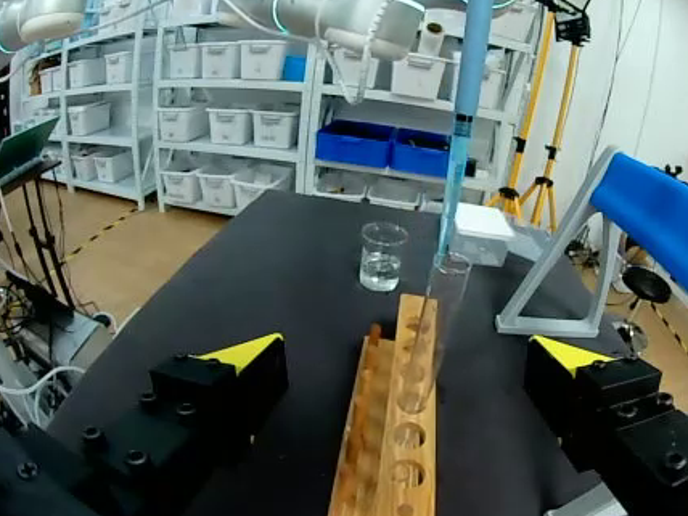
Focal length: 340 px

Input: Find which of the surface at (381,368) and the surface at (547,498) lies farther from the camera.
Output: The surface at (381,368)
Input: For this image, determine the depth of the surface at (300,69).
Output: 5.6 ft
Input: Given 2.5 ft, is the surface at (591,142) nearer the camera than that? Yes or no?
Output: No
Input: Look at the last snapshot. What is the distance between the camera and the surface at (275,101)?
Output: 7.4 ft
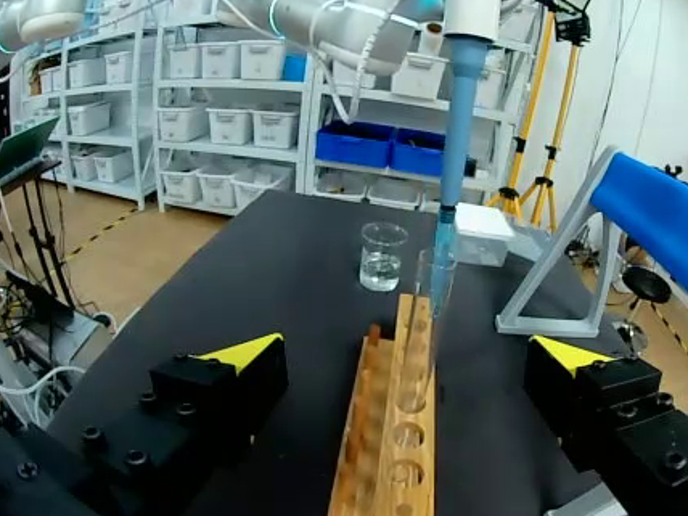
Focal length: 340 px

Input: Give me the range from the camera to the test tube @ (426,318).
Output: 0.6 ft
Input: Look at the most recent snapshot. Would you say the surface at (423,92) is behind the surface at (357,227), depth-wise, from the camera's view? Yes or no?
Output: Yes
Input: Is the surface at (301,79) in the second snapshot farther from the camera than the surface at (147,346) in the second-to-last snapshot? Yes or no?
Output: Yes
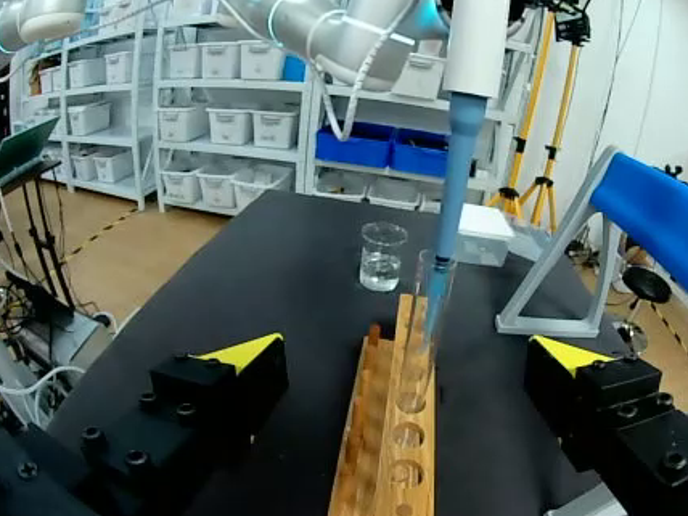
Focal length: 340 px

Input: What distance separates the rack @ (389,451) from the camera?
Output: 0.6 ft
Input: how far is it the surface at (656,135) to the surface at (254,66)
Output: 10.0 ft
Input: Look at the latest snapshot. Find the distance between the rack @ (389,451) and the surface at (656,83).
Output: 10.2 ft
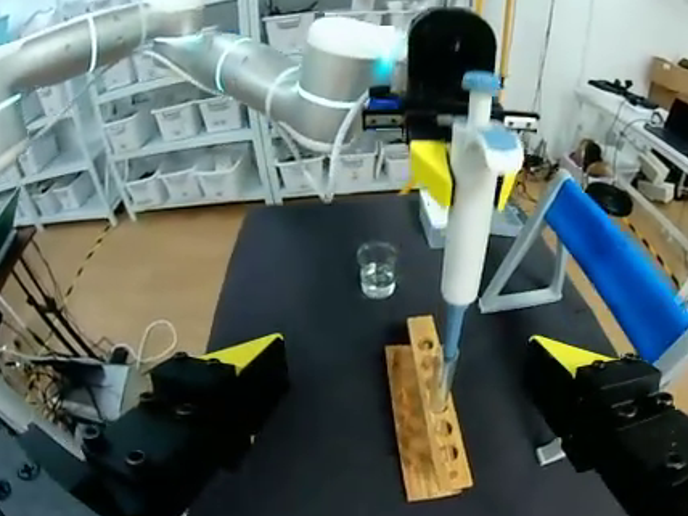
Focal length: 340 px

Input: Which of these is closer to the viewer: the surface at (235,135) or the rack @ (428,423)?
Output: The rack @ (428,423)
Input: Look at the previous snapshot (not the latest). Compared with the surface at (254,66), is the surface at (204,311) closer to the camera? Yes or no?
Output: Yes
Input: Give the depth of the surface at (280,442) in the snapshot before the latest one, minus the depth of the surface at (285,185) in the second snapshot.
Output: -6.3 ft
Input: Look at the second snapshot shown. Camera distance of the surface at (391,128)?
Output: 7.2 ft
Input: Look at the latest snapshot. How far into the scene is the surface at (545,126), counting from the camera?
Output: 7.6 ft
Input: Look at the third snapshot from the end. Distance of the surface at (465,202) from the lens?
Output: 7.4 ft
